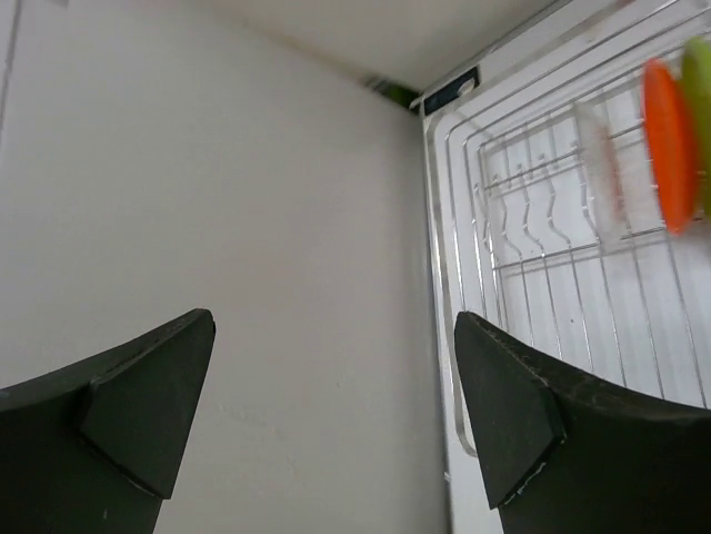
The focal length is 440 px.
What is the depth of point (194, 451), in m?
0.438
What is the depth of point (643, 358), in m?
0.431
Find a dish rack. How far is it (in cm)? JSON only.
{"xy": [620, 308], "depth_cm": 45.2}
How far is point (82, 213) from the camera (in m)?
0.416
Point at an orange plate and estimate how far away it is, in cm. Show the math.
Pixel: (668, 121)
Opposite edges: (656, 59), (686, 224)
Size in pixels = sqrt((686 - 656)**2 + (224 - 59)**2) = 168 px
Actual size ~ 12.8 cm
Distance = focal length * actual size / size in pixels = 440 * 12.8 / 168 = 33.5 cm
